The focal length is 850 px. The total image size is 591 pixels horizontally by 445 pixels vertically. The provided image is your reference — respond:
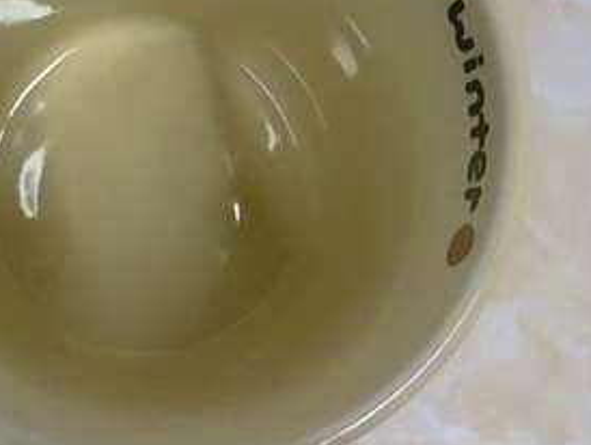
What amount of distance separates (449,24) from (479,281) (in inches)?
1.39

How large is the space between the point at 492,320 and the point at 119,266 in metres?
0.103

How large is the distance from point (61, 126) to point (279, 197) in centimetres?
3.9

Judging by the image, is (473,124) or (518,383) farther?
(518,383)

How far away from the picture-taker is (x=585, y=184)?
0.219 metres

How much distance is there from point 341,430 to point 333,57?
62 mm

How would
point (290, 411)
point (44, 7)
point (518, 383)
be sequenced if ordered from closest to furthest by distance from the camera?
point (290, 411) → point (44, 7) → point (518, 383)

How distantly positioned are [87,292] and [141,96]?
0.035 m

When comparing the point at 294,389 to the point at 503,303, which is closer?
the point at 294,389

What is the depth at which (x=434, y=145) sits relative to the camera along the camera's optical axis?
0.403 ft

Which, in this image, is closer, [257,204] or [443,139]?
[443,139]

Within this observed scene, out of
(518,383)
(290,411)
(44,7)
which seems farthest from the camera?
(518,383)

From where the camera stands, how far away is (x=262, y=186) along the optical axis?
148 mm

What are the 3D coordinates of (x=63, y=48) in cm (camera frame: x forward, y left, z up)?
(14.0, 3.8, 2.8)

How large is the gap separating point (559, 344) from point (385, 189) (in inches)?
4.00

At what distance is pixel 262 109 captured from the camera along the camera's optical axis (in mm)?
148

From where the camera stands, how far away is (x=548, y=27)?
0.224 m

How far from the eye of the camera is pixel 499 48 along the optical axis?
0.115 meters

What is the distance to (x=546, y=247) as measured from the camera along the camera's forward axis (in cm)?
21.5

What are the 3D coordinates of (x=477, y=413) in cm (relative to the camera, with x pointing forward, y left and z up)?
(20.5, -4.4, -4.6)

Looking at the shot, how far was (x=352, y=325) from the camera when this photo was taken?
0.399ft

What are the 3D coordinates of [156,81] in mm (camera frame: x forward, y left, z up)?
(147, 24, 24)

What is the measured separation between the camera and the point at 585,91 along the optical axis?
0.223 metres
